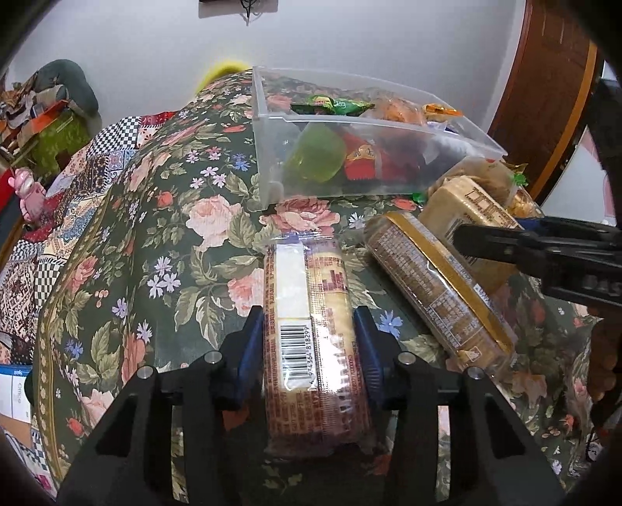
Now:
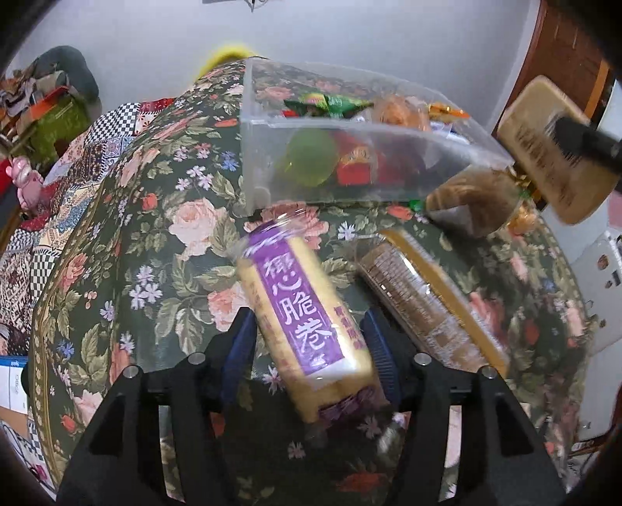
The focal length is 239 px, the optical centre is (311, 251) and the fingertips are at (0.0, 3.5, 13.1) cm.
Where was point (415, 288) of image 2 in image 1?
[415, 263]
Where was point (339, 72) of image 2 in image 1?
[336, 81]
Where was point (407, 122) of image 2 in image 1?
[406, 120]
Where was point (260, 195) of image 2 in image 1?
[275, 189]
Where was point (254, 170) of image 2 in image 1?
[269, 166]
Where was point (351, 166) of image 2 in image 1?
[357, 162]
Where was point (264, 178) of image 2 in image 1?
[278, 174]
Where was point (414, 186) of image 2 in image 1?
[416, 180]
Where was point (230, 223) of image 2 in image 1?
[245, 217]
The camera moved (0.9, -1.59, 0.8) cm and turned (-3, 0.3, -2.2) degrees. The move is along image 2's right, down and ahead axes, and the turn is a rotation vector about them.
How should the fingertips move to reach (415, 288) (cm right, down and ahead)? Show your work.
Match in image 1: (415, 263)
Lens distortion: small
With the camera's turn undone = (415, 263) rotated by (3, -0.3, 2.2) degrees = (413, 254)
Disparity in y = 254 − 288 = -34 px
Pixels from centre = 254 − 251 = 3 px
Depth = (focal length × move down − pixels from centre × move ahead) ÷ disparity = (239 × (-1.59) − 3 × 0.8) ÷ (-34) = (-380.01 − 2.4) ÷ (-34) = -382.41 ÷ (-34) = 11.2 cm
Right of the camera ≈ 5.2 cm
Down from the camera ≈ 1.9 cm
Offset = (right, down, depth) − fingertips = (5.2, 1.9, 11.2) − (0.0, 3.5, 13.1) = (5.2, -1.6, -1.9) cm
Between the fingers? no
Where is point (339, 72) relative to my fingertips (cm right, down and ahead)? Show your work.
Match in image 1: (336, 81)
Lens distortion: too large to triangulate
Estimated depth ≈ 21.0 cm
Right of the camera ≈ 3.1 cm
Down from the camera ≈ -19.8 cm
Offset = (right, down, depth) − fingertips = (3.1, -19.8, 21.0) − (0.0, 3.5, 13.1) = (3.1, -23.3, 7.9) cm
Between the fingers? no
